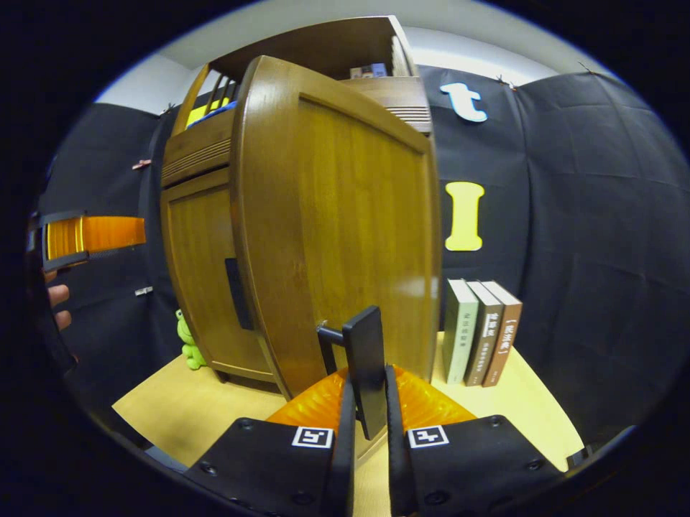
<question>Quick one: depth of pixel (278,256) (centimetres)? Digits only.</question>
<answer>11.8</answer>
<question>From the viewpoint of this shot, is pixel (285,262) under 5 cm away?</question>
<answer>No.</answer>
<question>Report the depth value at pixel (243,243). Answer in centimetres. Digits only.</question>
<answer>10.3</answer>
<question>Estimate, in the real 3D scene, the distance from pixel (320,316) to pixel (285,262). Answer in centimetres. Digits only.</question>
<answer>5.6</answer>
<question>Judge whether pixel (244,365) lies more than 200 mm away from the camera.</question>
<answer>Yes.</answer>
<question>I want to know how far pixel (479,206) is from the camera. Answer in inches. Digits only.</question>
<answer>32.9</answer>
